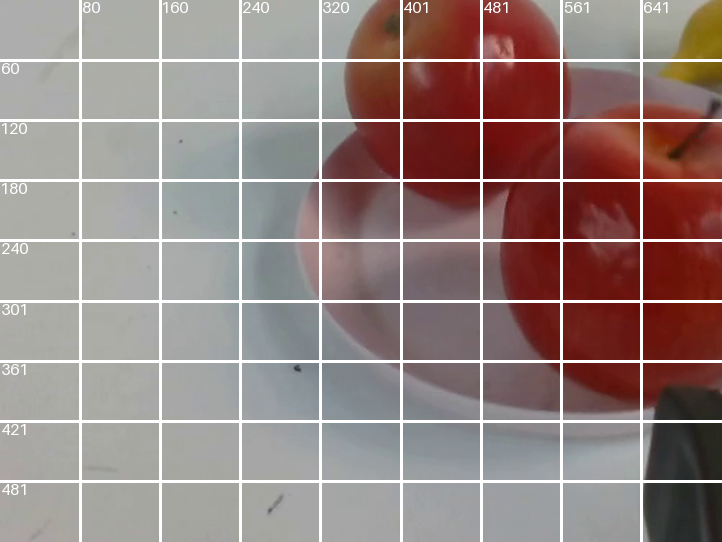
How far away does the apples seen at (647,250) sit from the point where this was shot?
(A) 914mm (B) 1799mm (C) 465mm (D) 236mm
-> D
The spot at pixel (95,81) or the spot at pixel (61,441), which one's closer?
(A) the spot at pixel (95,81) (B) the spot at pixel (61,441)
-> B
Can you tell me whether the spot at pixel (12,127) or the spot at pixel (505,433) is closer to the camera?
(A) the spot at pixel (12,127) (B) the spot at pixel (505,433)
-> B
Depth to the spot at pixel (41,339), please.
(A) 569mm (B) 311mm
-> B
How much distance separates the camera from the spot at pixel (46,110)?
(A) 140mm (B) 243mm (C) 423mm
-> C
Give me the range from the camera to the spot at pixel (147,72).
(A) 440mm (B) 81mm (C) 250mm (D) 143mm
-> A
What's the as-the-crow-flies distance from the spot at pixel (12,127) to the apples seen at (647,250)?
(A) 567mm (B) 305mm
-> B
